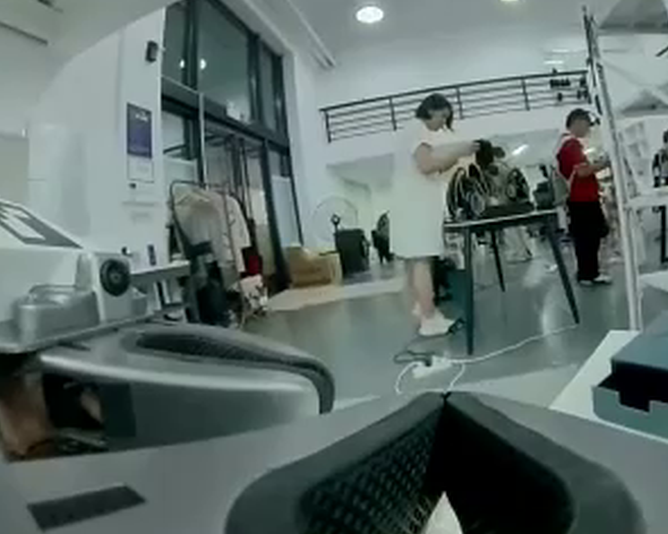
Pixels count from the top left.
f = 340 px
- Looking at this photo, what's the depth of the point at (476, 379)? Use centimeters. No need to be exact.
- Approx. 152 cm
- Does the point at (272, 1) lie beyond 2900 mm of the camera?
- Yes
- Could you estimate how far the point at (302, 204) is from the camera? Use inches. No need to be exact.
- Approx. 268 in
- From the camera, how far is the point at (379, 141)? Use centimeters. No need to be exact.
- Approx. 645 cm
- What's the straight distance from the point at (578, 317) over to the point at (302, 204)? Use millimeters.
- Approx. 5692 mm
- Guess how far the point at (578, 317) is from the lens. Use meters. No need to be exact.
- Approx. 1.77 m
